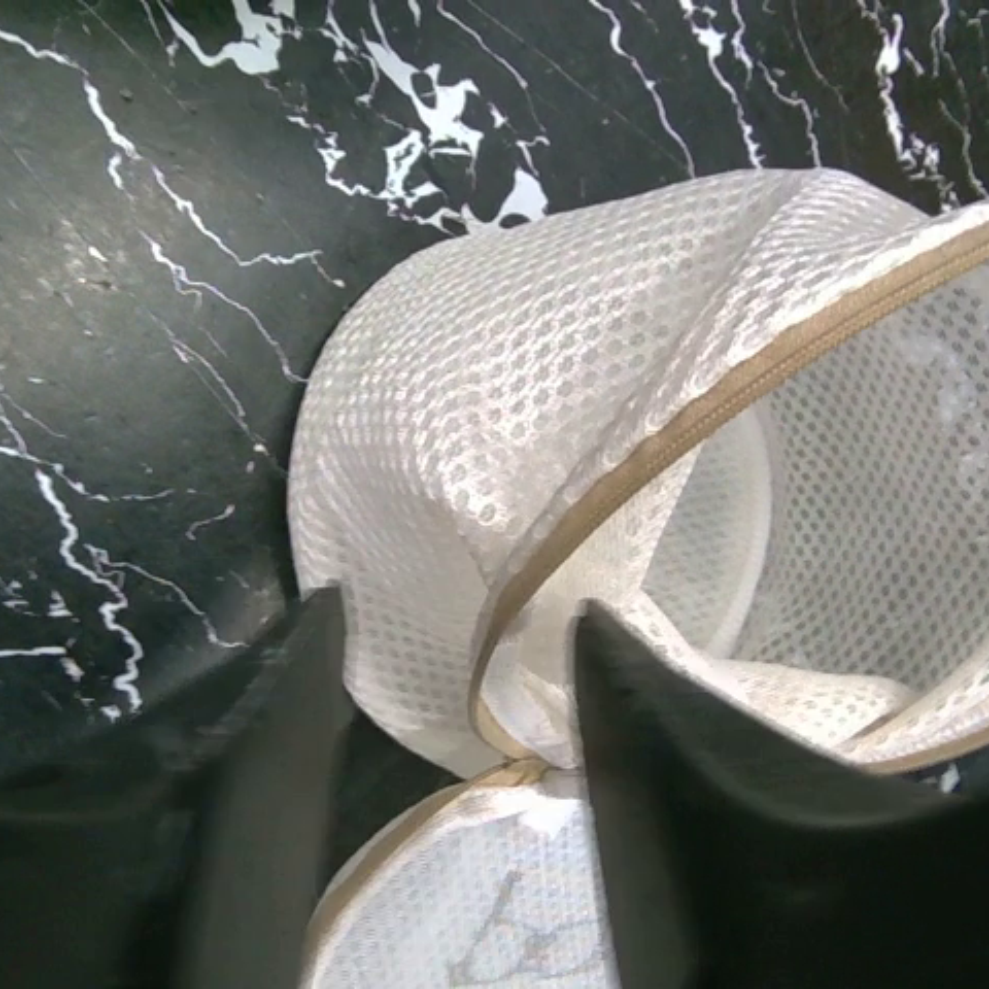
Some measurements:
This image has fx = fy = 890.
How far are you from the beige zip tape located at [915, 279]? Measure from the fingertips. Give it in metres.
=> Around 0.088 metres
